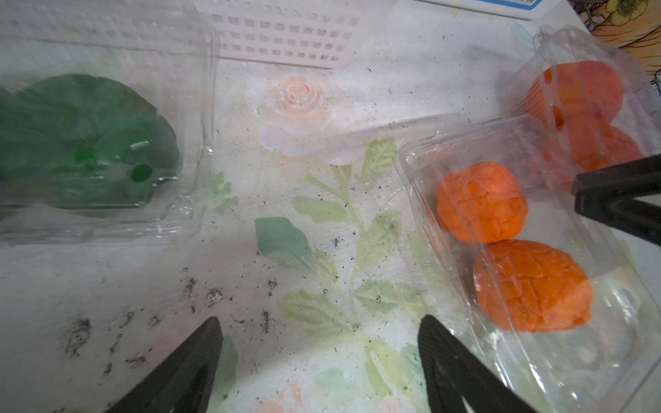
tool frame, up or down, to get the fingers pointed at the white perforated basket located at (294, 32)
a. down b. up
b
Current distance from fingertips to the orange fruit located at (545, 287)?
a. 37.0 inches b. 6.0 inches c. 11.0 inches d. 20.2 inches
b
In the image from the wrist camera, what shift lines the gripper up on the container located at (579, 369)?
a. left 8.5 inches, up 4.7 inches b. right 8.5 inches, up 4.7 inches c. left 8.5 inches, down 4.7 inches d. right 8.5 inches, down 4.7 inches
d
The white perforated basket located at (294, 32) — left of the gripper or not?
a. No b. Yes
b
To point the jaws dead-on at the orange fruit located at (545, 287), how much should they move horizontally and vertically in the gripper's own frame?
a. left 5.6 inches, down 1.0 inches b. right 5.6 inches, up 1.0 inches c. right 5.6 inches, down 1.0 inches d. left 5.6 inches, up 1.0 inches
c
